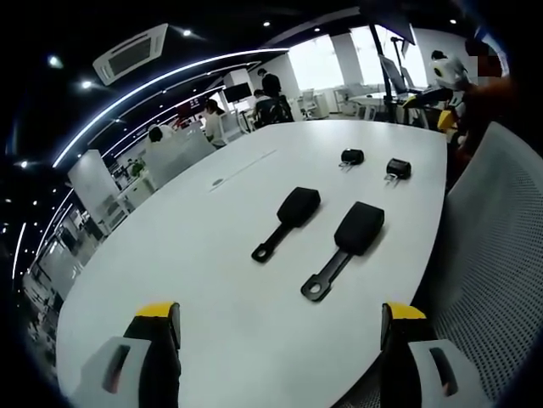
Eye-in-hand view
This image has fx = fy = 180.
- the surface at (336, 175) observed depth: 39.0cm
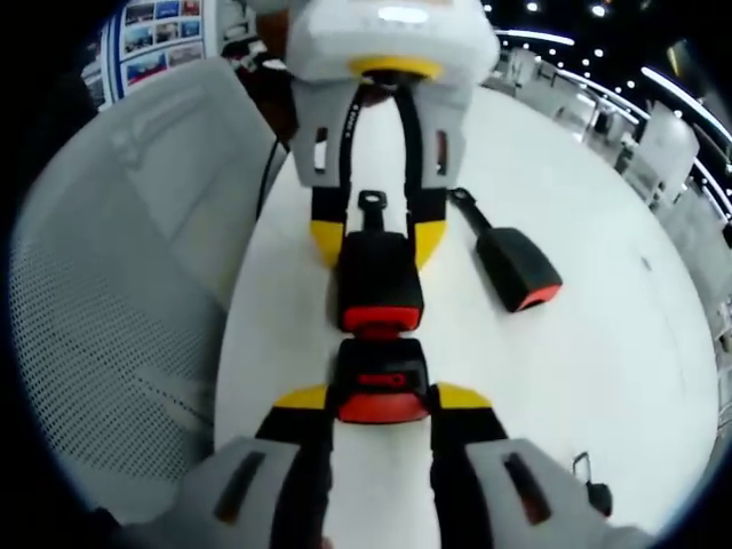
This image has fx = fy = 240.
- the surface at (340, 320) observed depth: 14.1cm
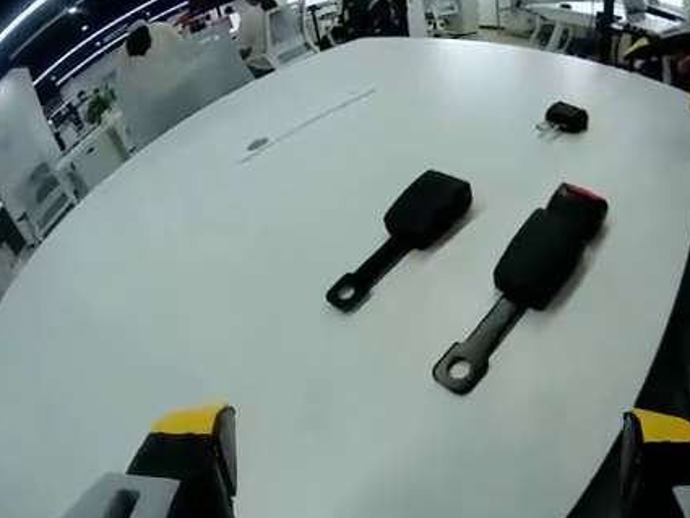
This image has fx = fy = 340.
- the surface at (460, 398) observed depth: 19.9cm
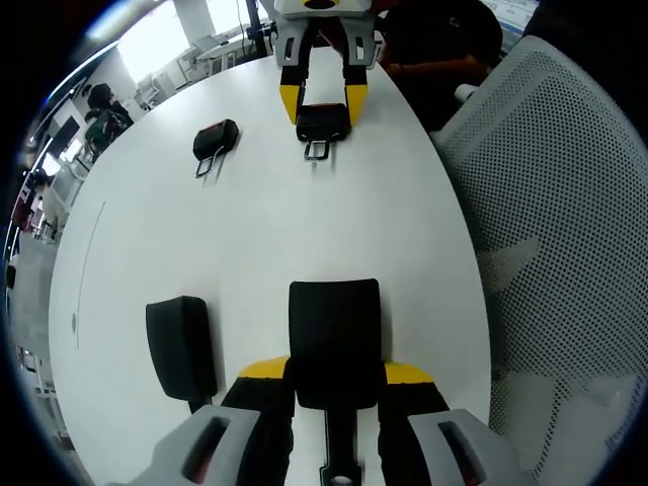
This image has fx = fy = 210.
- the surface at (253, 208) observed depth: 17.1cm
